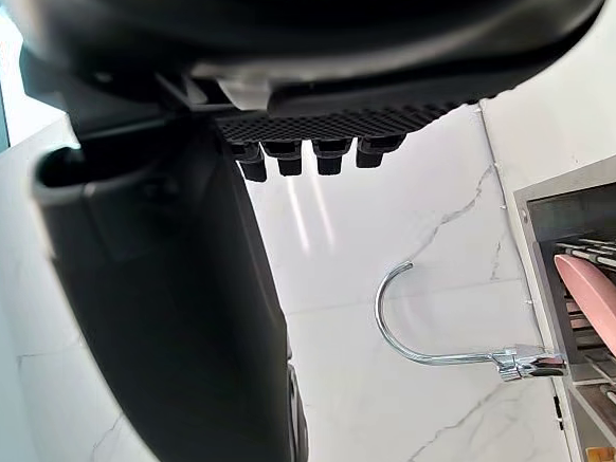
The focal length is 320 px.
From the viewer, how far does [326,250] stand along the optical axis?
32.47 inches

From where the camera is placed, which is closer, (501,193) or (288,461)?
(288,461)

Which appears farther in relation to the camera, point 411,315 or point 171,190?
point 411,315

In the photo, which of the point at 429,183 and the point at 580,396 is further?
the point at 429,183

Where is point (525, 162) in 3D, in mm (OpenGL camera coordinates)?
(349, 110, -513)

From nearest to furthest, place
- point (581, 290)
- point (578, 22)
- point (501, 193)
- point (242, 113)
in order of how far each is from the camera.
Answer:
1. point (578, 22)
2. point (242, 113)
3. point (581, 290)
4. point (501, 193)

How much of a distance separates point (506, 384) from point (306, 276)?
0.50 m

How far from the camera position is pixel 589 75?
28.2 cm

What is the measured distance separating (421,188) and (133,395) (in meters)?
0.76

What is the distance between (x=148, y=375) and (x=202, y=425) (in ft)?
0.05

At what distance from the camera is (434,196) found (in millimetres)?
736

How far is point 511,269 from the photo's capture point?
2.242 feet

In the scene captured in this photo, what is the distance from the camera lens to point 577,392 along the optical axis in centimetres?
51.8

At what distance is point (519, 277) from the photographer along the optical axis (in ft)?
2.23

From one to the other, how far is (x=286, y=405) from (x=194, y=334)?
0.122ft

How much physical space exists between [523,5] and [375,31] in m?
0.02

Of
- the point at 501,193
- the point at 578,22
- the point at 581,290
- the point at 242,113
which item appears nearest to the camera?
the point at 578,22

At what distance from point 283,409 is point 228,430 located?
0.052ft

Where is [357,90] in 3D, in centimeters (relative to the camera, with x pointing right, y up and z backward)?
(0.9, 2.5, -5.7)

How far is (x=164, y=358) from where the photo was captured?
0.06 metres

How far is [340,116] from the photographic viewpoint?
70 millimetres

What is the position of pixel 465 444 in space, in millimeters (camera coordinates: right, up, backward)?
(353, -480, -716)

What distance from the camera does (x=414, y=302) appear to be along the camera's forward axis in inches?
29.53
